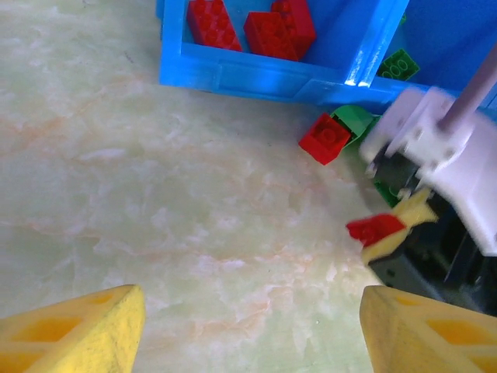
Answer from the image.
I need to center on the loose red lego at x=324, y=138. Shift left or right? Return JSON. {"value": "right"}
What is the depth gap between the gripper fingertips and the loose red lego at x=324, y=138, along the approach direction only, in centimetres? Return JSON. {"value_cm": 18.6}
